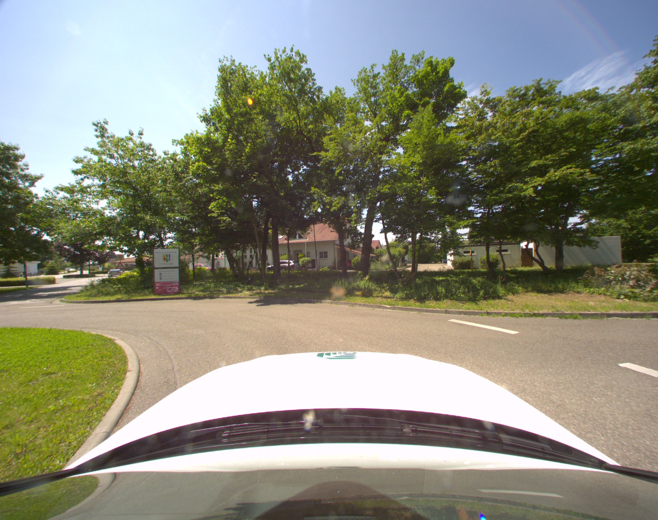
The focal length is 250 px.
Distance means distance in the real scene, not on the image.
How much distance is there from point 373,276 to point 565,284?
888 cm

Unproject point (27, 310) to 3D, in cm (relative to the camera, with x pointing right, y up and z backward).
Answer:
(-1244, -210, -1002)

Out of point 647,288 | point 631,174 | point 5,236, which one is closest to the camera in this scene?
point 647,288

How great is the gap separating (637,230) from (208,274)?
4246cm

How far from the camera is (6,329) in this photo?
589cm

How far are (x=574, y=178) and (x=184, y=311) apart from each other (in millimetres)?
14044

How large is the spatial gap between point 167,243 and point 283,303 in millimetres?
14622

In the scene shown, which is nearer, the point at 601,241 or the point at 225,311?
the point at 225,311

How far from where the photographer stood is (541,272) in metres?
13.0

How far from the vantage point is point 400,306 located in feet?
25.5

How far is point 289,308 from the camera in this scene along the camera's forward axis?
27.8ft

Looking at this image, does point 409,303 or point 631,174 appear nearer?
point 409,303

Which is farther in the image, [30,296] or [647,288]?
[30,296]

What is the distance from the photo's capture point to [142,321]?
23.1ft

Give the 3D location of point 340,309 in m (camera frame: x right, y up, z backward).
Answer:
(0.23, -1.63, -8.02)

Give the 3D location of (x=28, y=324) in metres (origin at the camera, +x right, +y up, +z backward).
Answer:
(-8.78, -1.88, -7.09)

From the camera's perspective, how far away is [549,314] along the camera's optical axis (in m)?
6.22

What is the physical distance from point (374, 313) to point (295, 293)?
5.42 meters

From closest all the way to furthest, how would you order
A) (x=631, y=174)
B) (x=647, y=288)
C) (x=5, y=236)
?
(x=647, y=288)
(x=631, y=174)
(x=5, y=236)

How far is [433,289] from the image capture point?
28.7 feet

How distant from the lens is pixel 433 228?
9724 mm

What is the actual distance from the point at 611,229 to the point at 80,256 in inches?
3034

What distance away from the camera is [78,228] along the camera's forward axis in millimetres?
14742
